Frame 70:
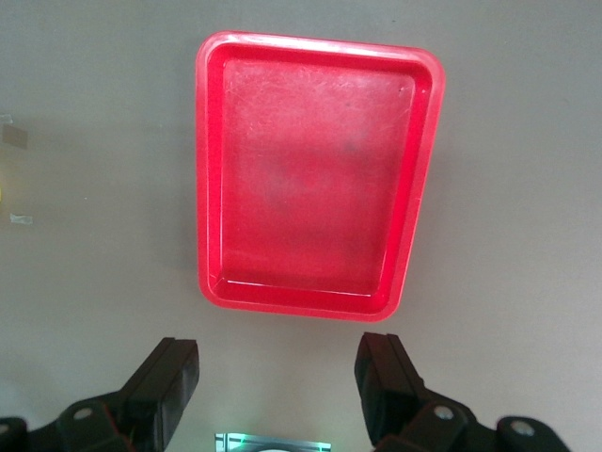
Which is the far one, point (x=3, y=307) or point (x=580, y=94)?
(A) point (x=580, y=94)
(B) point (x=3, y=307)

B

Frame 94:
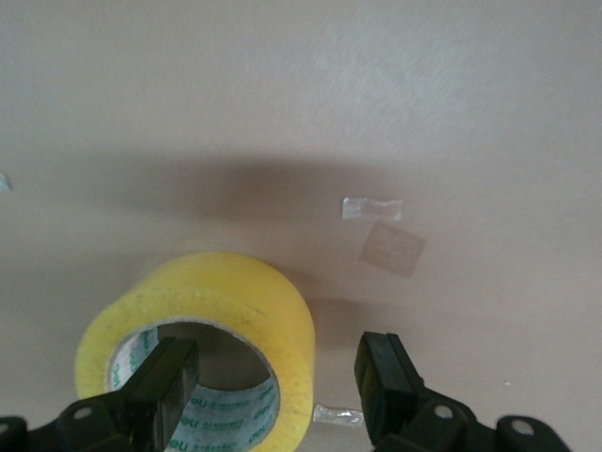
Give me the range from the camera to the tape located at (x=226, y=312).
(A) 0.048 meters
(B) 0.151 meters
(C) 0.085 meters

B

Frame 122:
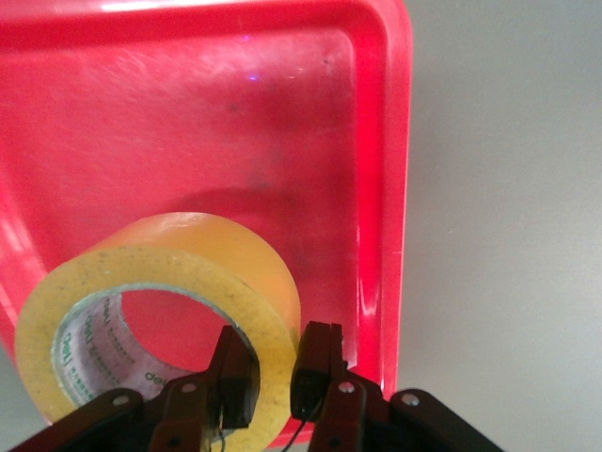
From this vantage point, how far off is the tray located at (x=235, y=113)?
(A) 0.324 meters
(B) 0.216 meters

B

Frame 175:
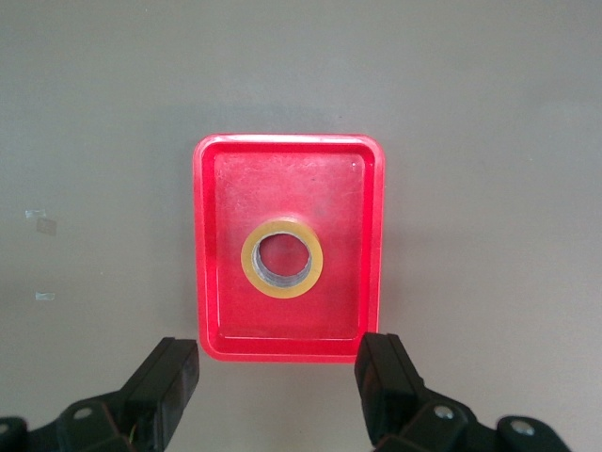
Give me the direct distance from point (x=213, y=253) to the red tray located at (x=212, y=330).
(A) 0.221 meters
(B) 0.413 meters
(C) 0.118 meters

C

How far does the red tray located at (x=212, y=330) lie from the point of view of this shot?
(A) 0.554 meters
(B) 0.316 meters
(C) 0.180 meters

A

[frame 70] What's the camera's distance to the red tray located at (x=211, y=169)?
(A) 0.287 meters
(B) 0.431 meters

B

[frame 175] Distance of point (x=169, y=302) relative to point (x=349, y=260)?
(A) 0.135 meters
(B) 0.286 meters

B

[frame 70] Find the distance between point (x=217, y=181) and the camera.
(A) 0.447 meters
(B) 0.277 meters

A

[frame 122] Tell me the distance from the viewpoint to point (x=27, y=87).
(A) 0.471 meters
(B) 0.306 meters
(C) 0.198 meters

C

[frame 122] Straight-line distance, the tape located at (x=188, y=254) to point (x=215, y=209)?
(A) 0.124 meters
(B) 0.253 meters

A

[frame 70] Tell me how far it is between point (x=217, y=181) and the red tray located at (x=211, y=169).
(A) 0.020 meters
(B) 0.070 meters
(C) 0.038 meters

A

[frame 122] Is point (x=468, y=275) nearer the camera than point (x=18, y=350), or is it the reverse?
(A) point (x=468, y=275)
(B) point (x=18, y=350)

B

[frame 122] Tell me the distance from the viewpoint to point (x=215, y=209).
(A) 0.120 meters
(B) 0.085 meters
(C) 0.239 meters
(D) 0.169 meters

C

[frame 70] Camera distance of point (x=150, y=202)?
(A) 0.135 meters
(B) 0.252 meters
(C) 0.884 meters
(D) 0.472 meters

D

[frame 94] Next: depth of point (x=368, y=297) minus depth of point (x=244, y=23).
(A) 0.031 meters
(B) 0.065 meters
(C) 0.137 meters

A

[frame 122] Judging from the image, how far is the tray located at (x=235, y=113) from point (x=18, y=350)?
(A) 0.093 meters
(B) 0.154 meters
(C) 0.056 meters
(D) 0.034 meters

B

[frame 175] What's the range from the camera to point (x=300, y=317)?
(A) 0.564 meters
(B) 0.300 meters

A

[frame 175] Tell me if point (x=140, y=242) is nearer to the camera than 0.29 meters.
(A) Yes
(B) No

B

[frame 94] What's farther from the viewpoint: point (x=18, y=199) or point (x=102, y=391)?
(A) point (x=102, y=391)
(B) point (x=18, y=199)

B

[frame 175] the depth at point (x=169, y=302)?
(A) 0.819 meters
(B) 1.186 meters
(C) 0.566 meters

C

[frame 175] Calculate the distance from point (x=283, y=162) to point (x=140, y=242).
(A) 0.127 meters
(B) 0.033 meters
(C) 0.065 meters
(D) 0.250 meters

D

